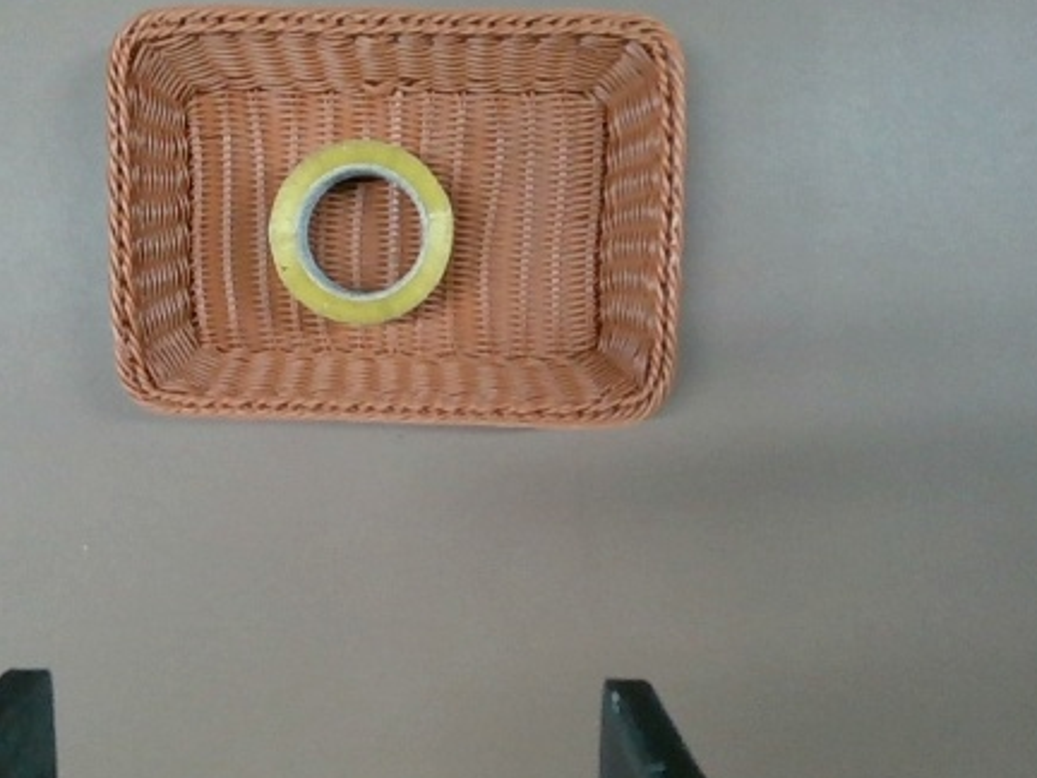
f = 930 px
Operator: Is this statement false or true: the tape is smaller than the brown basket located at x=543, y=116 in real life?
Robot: true
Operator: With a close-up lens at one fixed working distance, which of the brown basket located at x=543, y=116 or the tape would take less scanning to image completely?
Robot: the tape
